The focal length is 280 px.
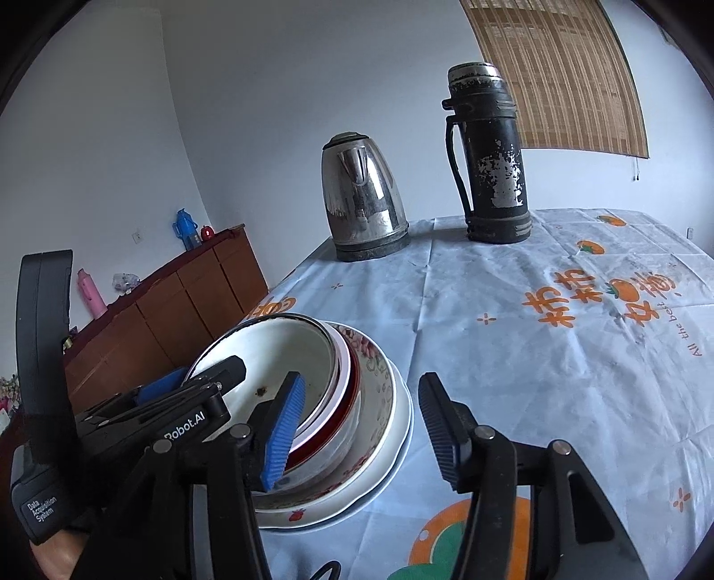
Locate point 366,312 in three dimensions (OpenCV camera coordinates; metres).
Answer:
(0.008, 0.007, 0.353)

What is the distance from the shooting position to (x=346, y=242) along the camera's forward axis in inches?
20.68

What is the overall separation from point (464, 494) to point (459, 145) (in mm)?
1738

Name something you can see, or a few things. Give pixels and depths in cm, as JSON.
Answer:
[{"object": "steel electric kettle", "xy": [364, 200], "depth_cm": 48.1}, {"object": "printed tablecloth", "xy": [535, 357], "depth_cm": 21.0}, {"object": "red-rimmed dish", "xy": [346, 401], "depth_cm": 13.0}, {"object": "worn black thermos", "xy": [488, 156], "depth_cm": 36.6}, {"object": "floral bowl", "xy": [379, 396], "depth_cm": 17.8}, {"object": "white enamel bowl", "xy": [285, 352], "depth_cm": 18.9}]

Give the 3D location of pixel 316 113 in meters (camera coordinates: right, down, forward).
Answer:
(-0.297, -1.323, 1.511)

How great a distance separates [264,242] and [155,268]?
1.017m

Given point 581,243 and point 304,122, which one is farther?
point 304,122

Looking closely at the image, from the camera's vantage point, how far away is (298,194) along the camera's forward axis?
6.265 ft

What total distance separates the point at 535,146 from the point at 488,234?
1.458 metres

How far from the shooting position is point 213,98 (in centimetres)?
158.0

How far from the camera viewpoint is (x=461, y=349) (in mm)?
251

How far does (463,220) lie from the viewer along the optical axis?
23.67 inches

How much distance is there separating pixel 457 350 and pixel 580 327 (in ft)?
0.463

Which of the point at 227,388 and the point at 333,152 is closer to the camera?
the point at 227,388

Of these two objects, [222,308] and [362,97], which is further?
[222,308]

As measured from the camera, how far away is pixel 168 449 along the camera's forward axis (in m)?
0.062

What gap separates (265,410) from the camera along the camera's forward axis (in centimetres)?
9.3

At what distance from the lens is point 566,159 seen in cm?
116.0
